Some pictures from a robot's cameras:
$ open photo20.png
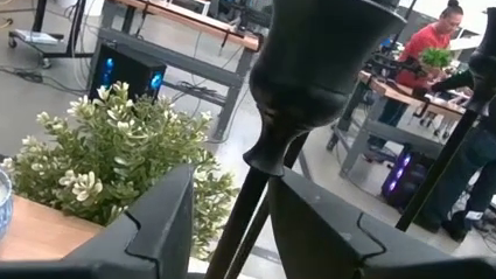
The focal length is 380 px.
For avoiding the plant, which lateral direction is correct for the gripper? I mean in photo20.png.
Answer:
Right.
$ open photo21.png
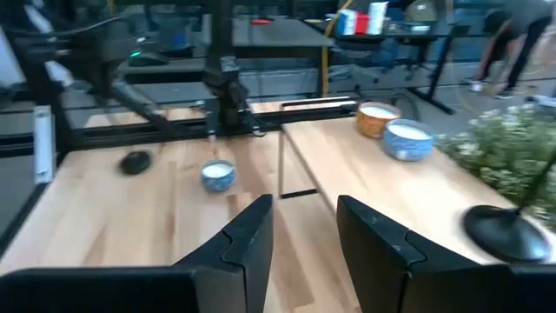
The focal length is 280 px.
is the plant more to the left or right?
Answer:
Right.
